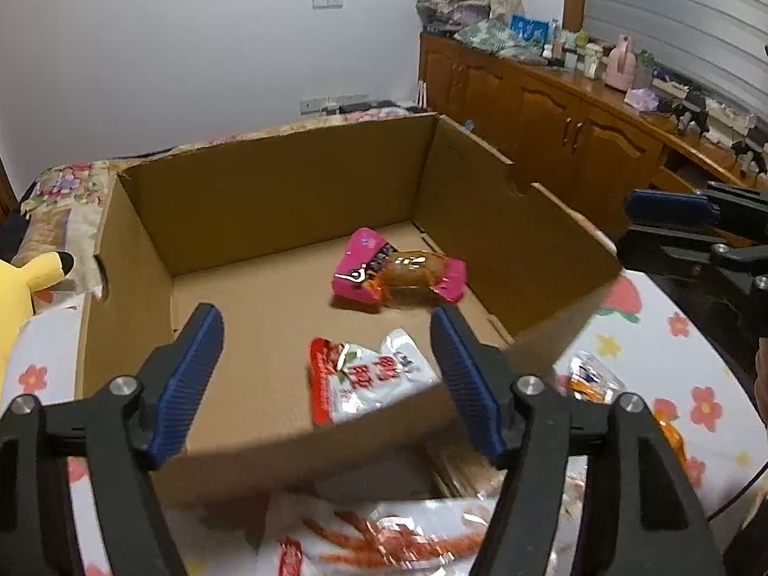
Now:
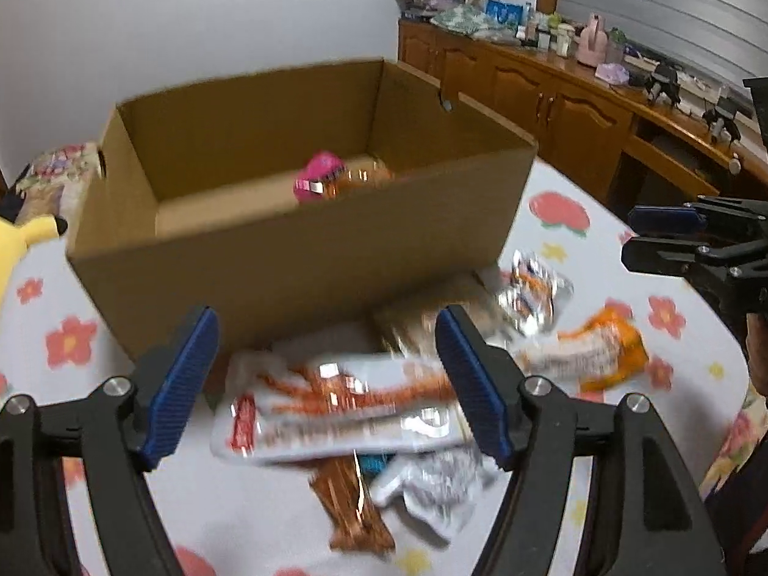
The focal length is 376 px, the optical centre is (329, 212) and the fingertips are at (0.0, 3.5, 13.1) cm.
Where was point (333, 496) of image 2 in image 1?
out of view
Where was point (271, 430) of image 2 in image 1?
[320, 574]
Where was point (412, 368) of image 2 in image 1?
[470, 513]
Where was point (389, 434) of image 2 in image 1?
out of view
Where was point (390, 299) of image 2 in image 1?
[445, 429]
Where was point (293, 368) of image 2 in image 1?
[341, 513]
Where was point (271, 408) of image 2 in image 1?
[319, 556]
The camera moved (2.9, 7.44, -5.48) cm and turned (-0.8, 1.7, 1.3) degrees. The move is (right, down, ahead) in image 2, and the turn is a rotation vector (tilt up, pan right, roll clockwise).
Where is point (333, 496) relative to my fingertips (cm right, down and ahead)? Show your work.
Match in image 1: out of view, so can't triangulate
Depth by eye ≈ 15.7 cm
Right of the camera ≈ 0.2 cm
Down from the camera ≈ 15.1 cm
Offset = (right, down, depth) − fingertips = (0.2, 15.1, 15.7) − (0.0, 3.5, 13.1) = (0.2, 11.6, 2.6) cm
Is that point where the fingertips would close? no
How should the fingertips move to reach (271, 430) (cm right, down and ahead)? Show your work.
Match in image 1: (320, 574)
Lens distortion: too large to triangulate
Depth by eye ≈ 19.5 cm
Right of the camera ≈ -3.4 cm
Down from the camera ≈ 13.0 cm
Offset = (right, down, depth) − fingertips = (-3.4, 13.0, 19.5) − (0.0, 3.5, 13.1) = (-3.4, 9.5, 6.4) cm
Is that point where the fingertips would close? no
